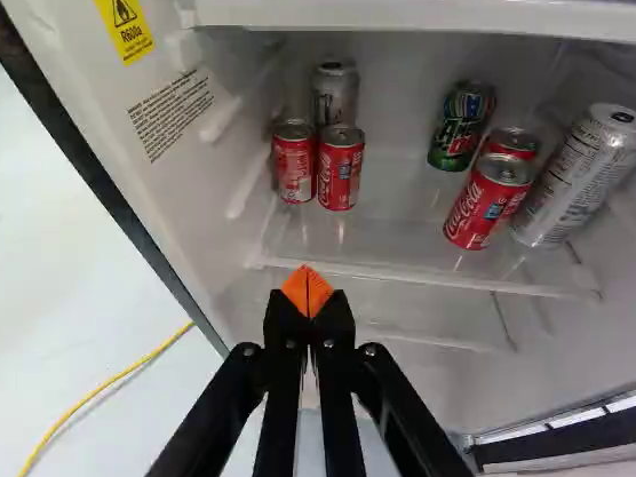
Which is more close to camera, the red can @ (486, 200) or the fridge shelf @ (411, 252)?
the red can
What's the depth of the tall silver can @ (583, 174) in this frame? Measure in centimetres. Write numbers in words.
twenty-six centimetres
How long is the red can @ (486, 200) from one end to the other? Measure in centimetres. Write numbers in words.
eleven centimetres
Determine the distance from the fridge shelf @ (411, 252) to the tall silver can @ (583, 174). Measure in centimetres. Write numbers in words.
twenty-nine centimetres
